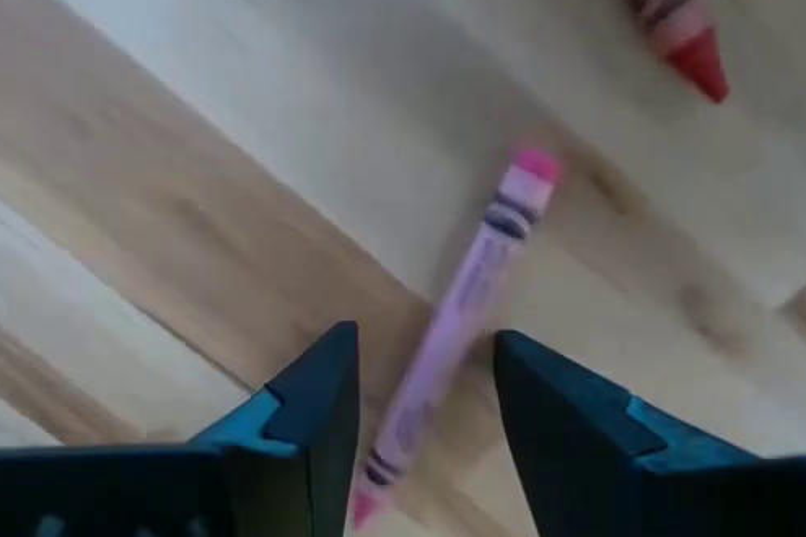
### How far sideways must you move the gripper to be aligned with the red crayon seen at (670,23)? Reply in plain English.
Centering the tool tip on the red crayon seen at (670,23) calls for a sideways translation of 1.4 inches to the right.

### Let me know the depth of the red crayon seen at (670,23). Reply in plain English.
The range from the camera to the red crayon seen at (670,23) is 3.5 inches.

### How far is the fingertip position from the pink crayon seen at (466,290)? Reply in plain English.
The distance separating the pink crayon seen at (466,290) from the fingertips is 0.5 inches.

